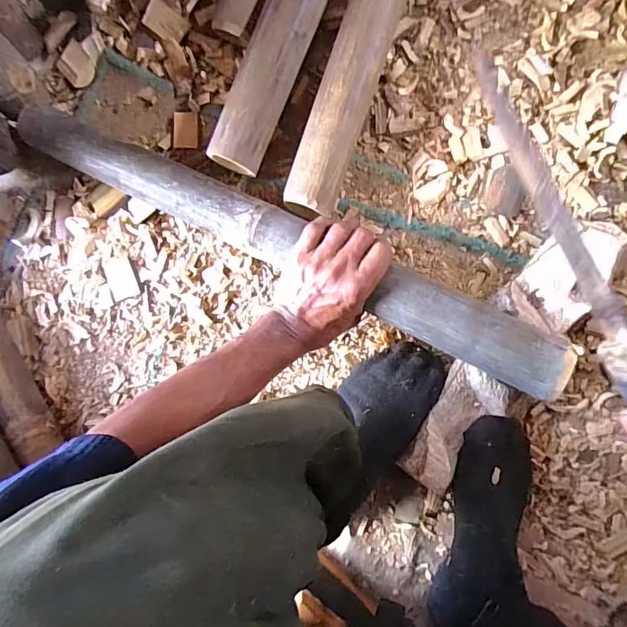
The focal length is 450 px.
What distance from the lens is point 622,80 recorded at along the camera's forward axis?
0.484 meters

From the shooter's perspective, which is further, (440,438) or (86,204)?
(86,204)

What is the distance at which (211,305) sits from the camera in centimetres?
55.2

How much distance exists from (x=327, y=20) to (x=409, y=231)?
0.877 feet

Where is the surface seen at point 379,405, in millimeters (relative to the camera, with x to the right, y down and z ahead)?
(71, 99, 482)

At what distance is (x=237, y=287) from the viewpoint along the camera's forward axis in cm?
55.2

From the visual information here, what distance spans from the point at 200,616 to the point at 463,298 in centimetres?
36.9

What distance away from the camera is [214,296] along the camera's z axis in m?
0.550

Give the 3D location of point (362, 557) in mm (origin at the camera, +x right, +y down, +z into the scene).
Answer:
(58, 291, 531)

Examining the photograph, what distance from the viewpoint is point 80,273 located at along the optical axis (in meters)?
0.573

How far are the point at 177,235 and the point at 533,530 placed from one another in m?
0.545

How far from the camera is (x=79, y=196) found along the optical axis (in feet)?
1.889

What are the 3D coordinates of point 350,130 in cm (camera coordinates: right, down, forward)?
(4.0, -19.9, 48.5)

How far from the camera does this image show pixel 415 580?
521mm

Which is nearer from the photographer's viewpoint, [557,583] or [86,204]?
[557,583]

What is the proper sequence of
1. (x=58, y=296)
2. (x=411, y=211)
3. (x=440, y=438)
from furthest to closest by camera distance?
1. (x=58, y=296)
2. (x=411, y=211)
3. (x=440, y=438)

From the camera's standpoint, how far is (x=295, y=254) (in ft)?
1.471

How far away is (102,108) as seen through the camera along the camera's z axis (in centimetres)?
57.7

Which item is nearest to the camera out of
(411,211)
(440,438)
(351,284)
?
(351,284)

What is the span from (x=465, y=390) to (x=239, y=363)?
0.243 meters

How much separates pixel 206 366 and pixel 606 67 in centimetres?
54.0

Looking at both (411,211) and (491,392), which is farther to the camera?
(411,211)

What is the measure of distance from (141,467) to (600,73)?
23.69 inches
